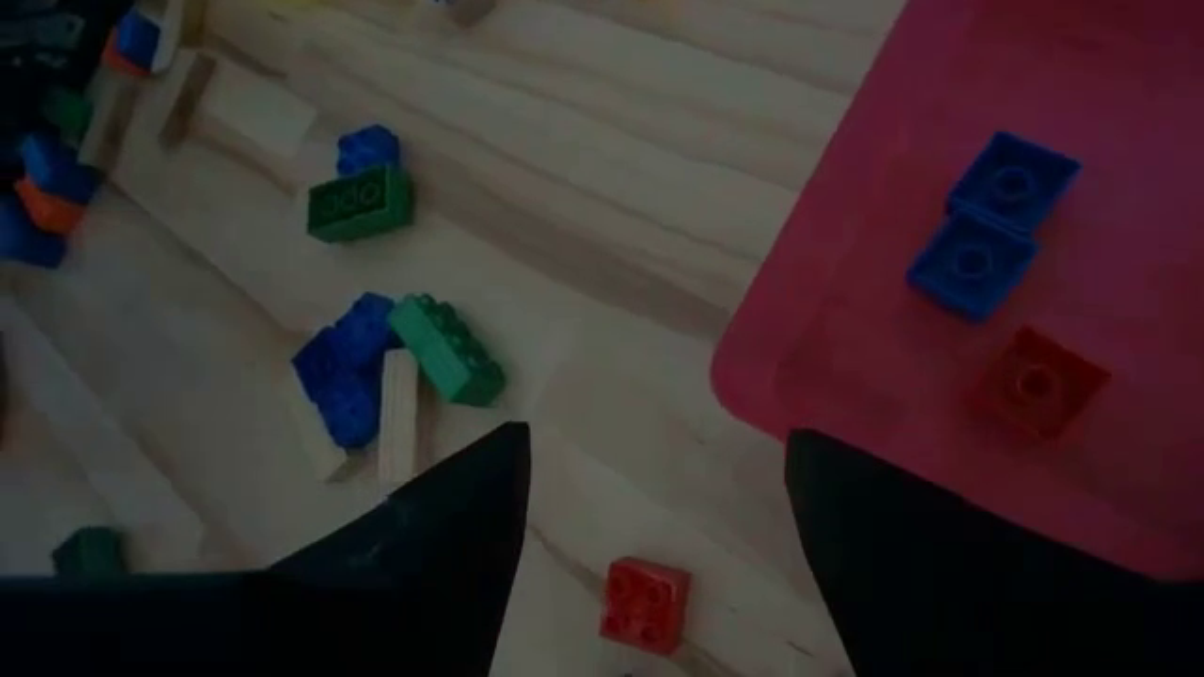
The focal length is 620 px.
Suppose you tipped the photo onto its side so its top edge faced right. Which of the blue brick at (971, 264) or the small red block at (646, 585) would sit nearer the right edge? the blue brick
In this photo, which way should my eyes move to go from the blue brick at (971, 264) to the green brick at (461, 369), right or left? left
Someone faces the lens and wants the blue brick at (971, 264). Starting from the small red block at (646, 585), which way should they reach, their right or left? left
